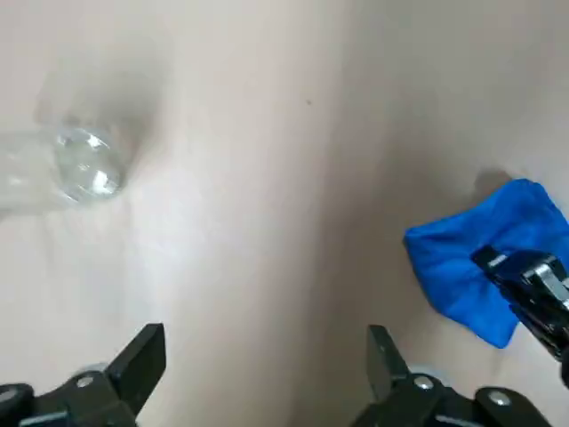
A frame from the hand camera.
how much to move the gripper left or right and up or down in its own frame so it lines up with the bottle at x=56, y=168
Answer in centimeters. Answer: 23.6 to the left; 7.7 up
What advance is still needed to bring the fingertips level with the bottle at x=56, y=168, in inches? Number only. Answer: 8.3
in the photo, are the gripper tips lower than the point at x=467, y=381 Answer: no
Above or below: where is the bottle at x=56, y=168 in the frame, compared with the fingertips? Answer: above
